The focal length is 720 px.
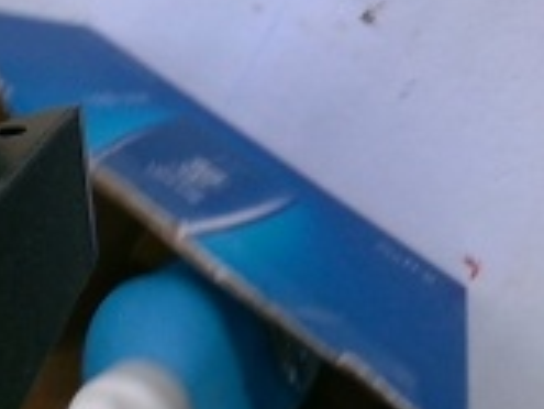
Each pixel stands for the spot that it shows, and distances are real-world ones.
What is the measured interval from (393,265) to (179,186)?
117mm

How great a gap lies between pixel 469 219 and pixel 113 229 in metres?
0.188

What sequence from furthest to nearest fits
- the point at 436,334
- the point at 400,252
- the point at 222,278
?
the point at 400,252 → the point at 436,334 → the point at 222,278

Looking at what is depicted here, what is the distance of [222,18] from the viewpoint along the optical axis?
1.218 ft

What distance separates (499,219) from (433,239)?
0.034 meters

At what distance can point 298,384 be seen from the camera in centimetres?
24.7

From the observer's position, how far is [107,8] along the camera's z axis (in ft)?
1.267

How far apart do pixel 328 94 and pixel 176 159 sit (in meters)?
0.119

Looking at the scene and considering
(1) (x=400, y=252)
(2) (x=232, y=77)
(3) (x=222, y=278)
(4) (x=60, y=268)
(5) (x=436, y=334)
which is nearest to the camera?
(4) (x=60, y=268)

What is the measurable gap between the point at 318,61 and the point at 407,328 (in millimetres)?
160

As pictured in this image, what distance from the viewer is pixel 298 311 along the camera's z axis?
0.703ft

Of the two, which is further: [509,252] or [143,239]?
[143,239]

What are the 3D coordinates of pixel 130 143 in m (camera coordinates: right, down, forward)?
(-0.051, -0.022, 0.258)

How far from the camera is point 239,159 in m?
0.329

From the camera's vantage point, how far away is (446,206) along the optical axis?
1.182ft

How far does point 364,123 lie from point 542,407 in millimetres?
169

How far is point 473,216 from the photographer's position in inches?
14.09

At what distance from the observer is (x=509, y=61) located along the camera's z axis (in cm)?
34.1

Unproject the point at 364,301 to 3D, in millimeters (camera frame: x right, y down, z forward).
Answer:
(33, 34, 255)

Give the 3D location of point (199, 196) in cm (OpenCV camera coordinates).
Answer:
(-2.5, -0.3, 25.3)

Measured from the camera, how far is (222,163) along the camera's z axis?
305 millimetres

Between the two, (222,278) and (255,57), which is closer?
(222,278)

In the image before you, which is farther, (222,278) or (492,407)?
(492,407)
